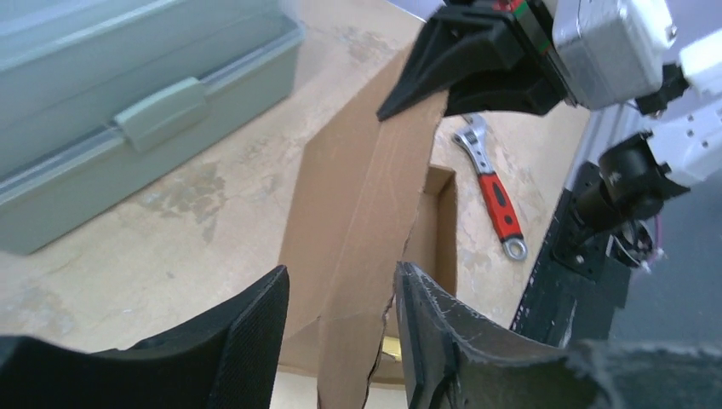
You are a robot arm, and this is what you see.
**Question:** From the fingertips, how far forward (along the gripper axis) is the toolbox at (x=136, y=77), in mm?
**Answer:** 257 millimetres

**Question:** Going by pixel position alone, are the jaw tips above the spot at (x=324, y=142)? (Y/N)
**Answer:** N

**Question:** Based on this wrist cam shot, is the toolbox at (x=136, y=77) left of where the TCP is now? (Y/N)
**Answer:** Y

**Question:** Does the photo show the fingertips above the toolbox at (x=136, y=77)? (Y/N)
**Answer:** N

